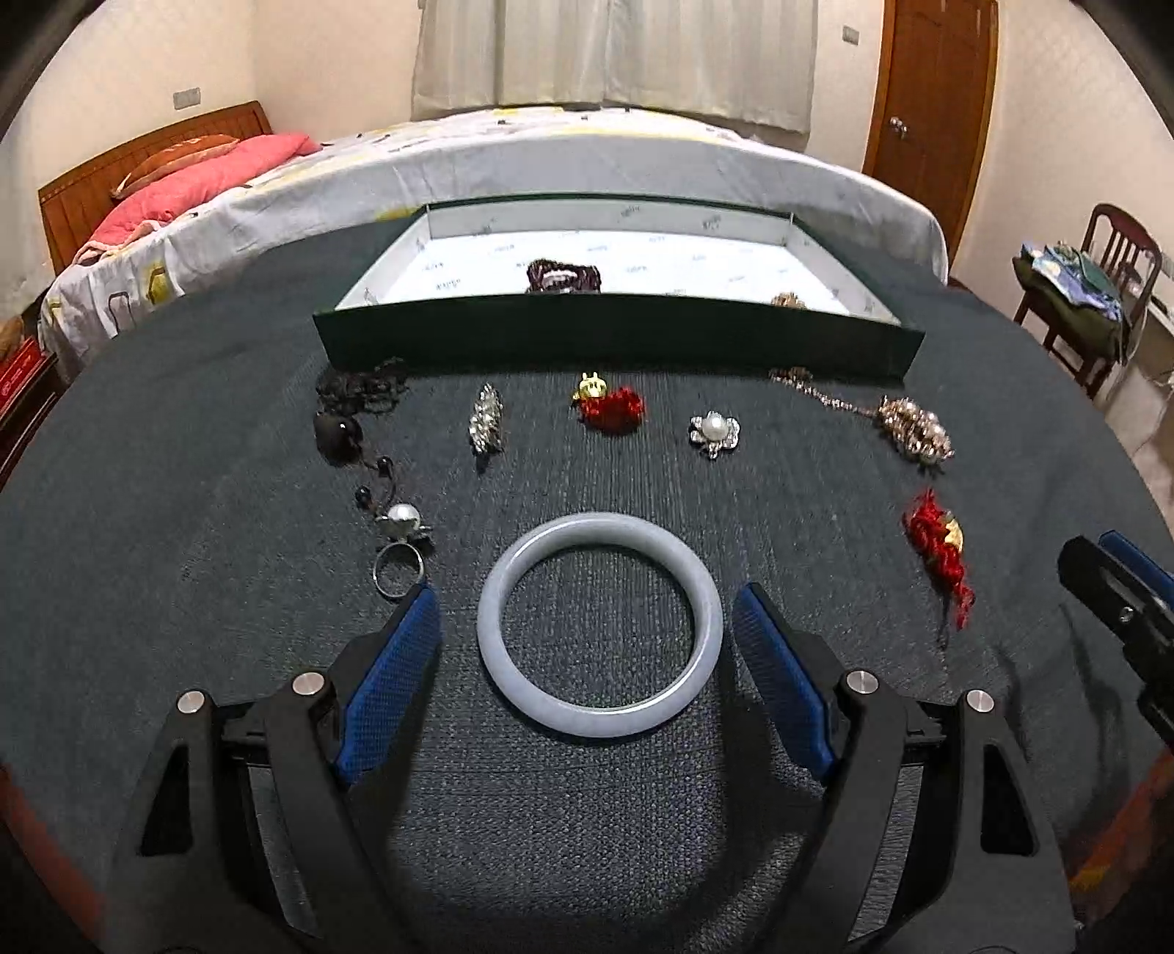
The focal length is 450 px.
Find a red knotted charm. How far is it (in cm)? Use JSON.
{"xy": [617, 412], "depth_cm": 17.6}
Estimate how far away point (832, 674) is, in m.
0.071
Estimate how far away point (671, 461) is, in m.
0.170
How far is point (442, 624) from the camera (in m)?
0.124
